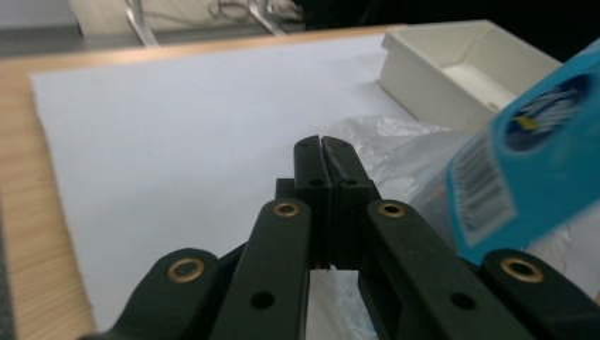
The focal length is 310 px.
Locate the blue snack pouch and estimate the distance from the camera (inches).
(525, 162), 4.4 inches
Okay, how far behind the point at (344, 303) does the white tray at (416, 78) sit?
7.3 inches.
